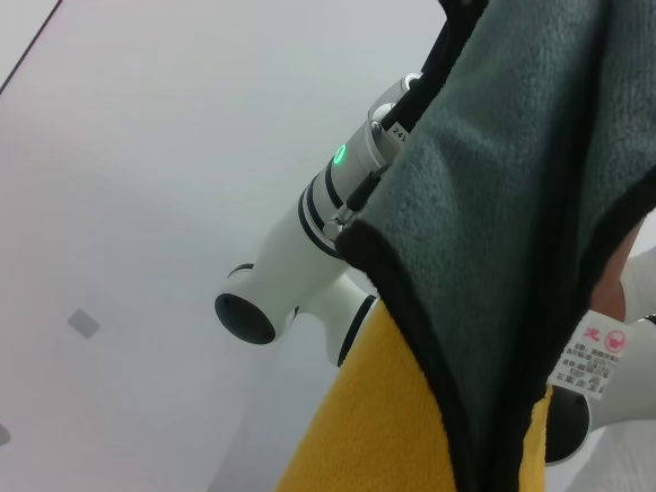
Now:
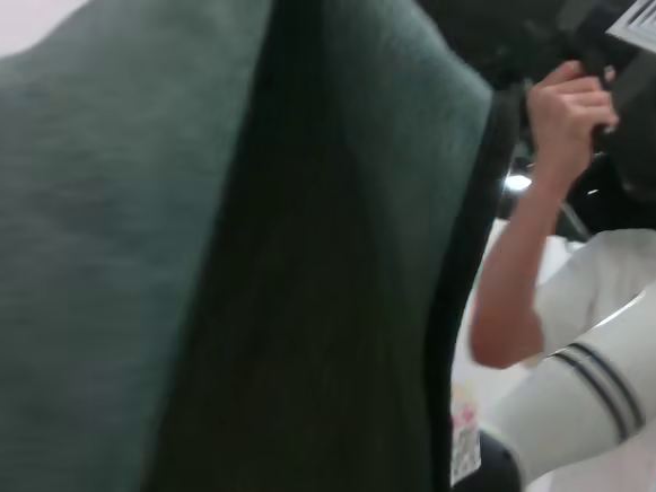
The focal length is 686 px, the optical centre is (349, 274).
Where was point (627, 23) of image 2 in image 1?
out of view
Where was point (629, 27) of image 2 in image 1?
out of view
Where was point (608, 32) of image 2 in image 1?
out of view
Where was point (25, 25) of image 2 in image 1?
out of view
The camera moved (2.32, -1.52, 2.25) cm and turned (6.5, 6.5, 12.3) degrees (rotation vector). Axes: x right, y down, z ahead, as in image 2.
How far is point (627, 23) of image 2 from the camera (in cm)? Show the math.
Same point in image 1: out of view, so can't triangulate
Depth by eye ≈ 282.3 cm
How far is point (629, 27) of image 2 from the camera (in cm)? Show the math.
Same point in image 1: out of view, so can't triangulate
Depth by eye ≈ 283.3 cm
